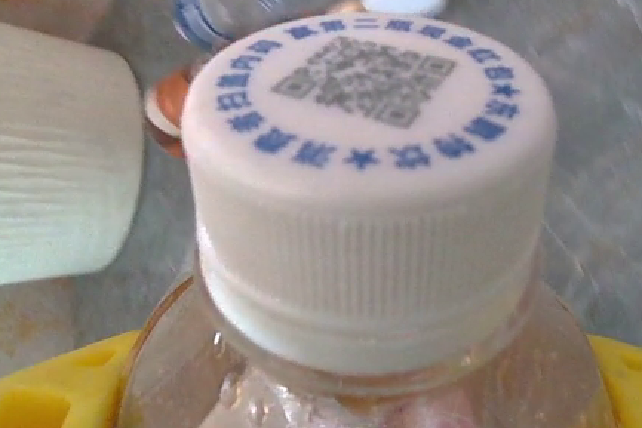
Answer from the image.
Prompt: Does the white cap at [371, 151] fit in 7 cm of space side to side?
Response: Yep.

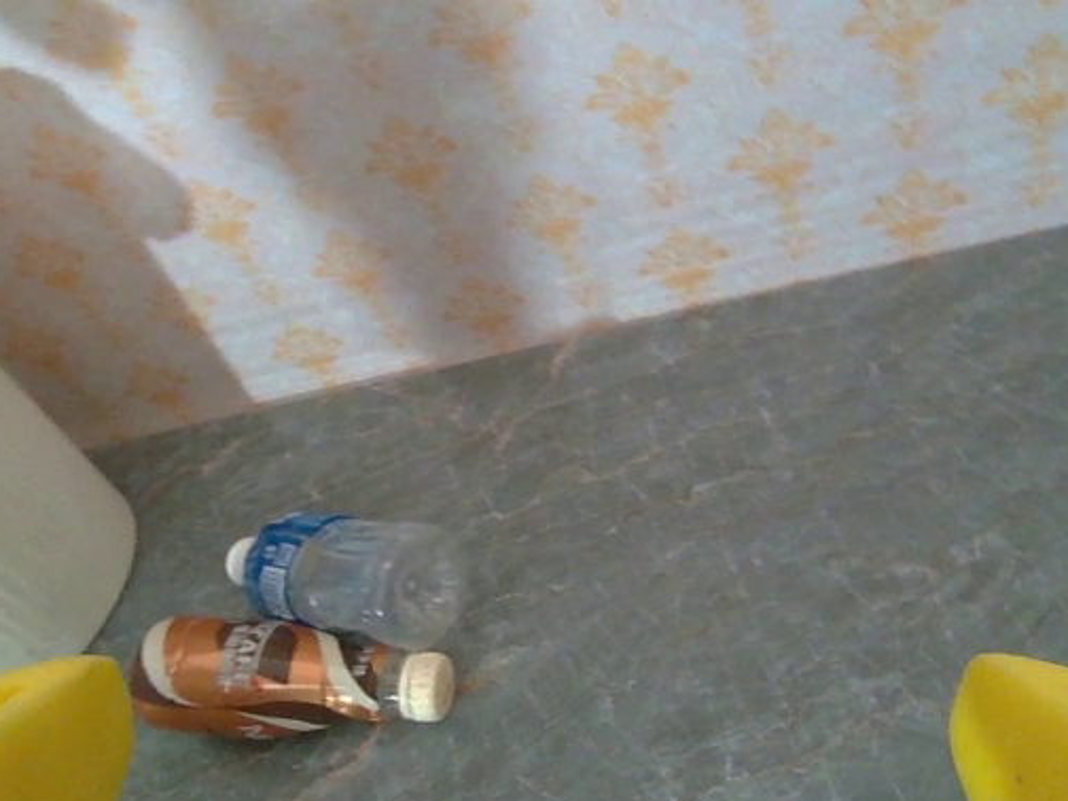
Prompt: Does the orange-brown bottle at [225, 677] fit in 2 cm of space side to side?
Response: Nope.

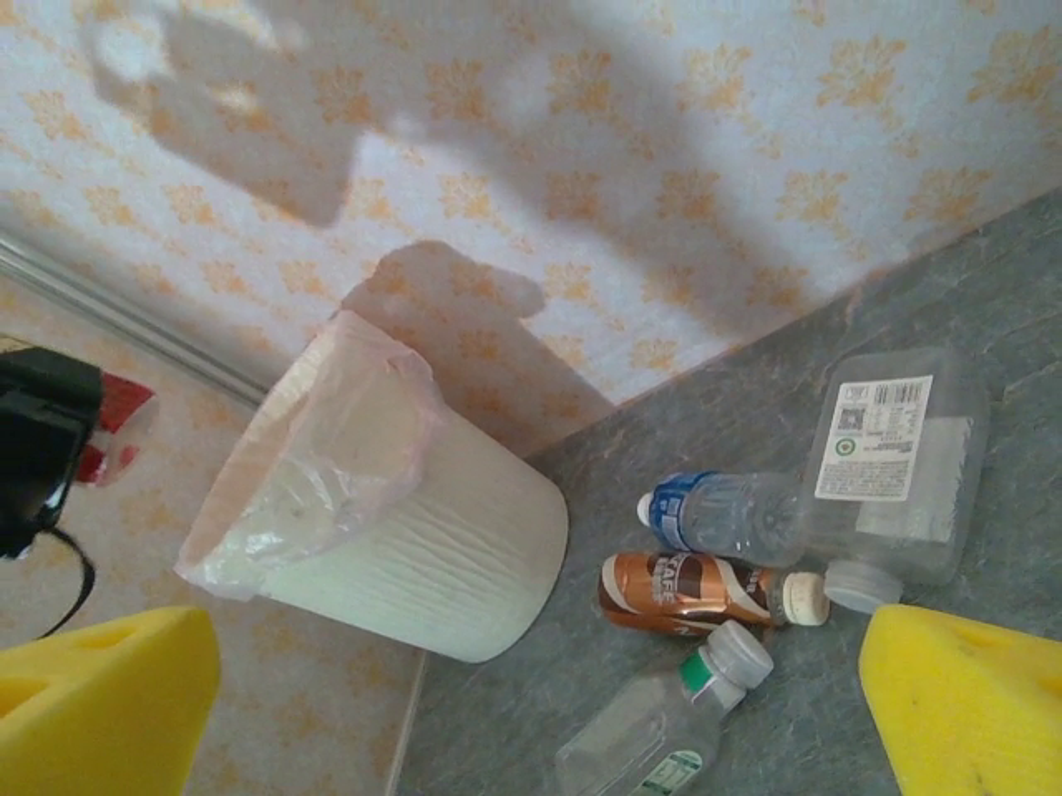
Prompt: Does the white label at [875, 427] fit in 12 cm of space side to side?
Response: Yep.

